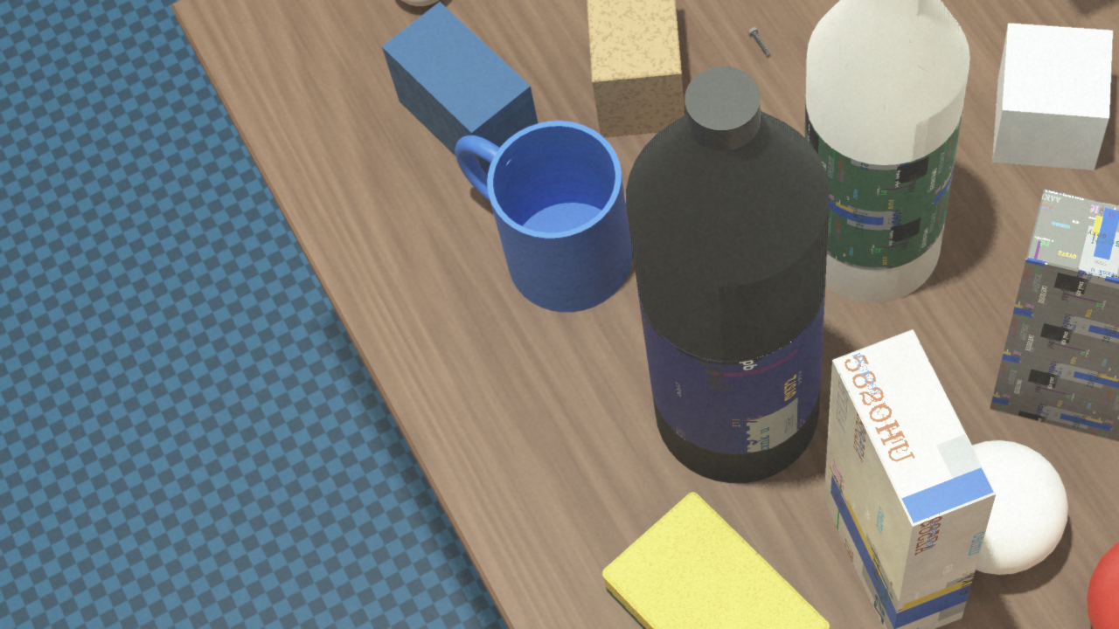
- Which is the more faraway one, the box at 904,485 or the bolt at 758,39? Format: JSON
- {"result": "bolt"}
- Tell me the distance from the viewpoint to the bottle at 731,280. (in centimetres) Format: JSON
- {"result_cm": 83.8}
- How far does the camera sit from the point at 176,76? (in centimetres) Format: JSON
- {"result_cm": 200.7}
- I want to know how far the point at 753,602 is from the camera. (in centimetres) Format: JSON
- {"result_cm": 99.1}
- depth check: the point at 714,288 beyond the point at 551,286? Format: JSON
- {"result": false}
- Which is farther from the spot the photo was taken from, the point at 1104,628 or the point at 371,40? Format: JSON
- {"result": "point at 371,40"}
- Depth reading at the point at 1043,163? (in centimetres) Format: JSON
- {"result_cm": 111.0}
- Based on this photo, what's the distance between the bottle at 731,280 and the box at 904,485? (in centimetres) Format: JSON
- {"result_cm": 11.6}
